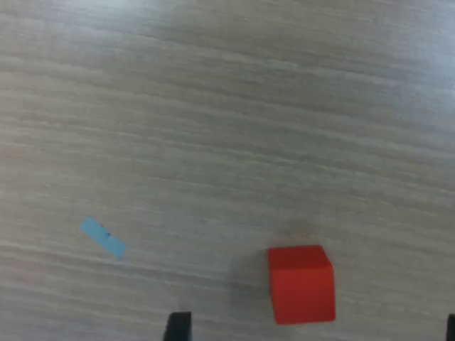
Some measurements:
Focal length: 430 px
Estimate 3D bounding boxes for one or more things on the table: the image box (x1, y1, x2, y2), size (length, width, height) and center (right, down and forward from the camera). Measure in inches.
- red cube: [268, 245, 336, 324], [1.0, 1.0, 1.0], [1.2, 1.9, 7.6] in

